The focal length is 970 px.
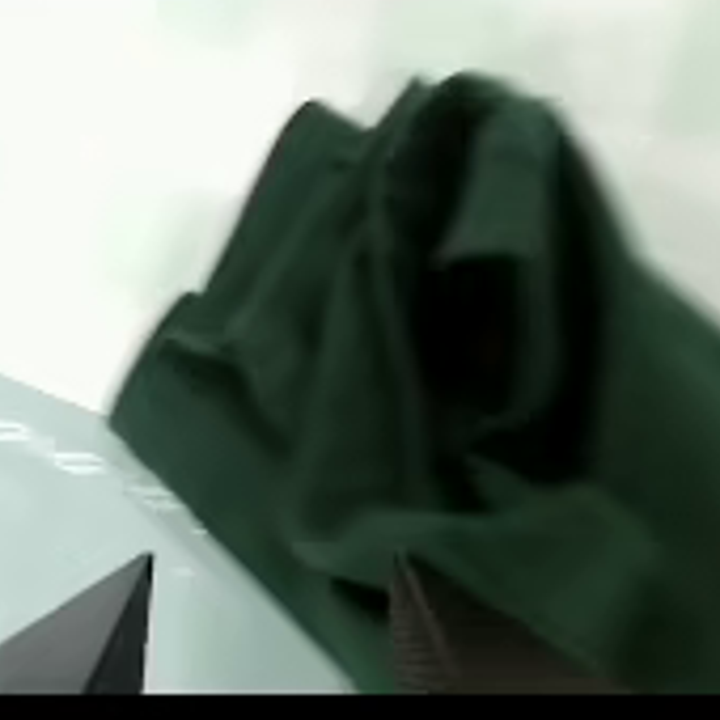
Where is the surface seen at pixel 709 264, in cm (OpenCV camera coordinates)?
(8.2, -2.2, 23.9)

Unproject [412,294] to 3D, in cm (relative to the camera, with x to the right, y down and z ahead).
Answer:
(1.4, -1.7, 25.9)

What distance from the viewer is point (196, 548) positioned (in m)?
0.296

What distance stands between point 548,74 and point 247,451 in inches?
5.10

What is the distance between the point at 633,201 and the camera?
245mm

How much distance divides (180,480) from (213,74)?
0.122 meters

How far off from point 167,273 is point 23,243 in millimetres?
60

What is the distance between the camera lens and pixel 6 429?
326 mm

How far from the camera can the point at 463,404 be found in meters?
0.257

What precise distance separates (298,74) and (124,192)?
0.224 feet

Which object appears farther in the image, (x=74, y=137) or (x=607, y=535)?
(x=74, y=137)

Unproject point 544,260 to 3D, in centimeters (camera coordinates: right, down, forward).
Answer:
(4.5, -2.4, 24.5)

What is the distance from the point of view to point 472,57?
0.259 m

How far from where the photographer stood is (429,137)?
0.852ft

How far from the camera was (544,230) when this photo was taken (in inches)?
9.65

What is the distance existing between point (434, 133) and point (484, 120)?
13 mm

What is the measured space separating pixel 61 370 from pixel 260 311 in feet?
0.266

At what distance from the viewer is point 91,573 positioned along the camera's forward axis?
31.3 cm

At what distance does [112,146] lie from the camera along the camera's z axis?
0.999 ft

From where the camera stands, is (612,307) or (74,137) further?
(74,137)
